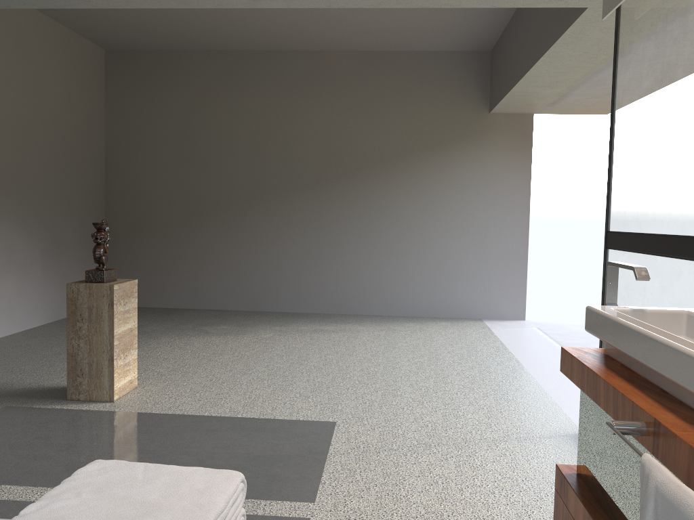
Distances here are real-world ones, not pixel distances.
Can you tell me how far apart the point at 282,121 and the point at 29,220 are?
9.28 ft

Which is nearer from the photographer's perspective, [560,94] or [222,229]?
[560,94]

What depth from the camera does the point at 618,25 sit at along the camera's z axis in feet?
10.1

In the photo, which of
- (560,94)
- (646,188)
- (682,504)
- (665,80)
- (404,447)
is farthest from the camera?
(665,80)

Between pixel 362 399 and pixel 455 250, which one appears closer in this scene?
pixel 362 399

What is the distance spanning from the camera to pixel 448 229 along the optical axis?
6816mm

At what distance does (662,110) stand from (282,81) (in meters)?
4.00

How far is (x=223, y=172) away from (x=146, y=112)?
44.9 inches

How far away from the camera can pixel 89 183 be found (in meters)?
6.73

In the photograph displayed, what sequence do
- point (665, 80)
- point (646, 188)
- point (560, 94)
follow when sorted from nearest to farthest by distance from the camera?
1. point (646, 188)
2. point (560, 94)
3. point (665, 80)

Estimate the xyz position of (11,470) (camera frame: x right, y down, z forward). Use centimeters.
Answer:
(-145, 93, 259)

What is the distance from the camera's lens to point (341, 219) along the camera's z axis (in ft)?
22.6

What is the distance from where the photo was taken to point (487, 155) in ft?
22.1

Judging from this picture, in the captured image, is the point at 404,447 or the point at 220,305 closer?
the point at 404,447

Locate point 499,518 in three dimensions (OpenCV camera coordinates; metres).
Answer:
(0.57, 1.00, 2.26)

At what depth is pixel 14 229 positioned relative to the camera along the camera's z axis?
540 centimetres

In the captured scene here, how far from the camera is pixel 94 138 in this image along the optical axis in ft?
22.3

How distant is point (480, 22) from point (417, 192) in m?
1.92

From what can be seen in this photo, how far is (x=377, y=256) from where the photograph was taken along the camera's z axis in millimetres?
6893

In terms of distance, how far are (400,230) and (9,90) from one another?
407 cm

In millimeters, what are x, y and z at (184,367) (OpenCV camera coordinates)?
(-1190, 828, 4388)

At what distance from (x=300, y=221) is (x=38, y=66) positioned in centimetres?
303

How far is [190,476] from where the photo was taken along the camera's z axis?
44.2 inches
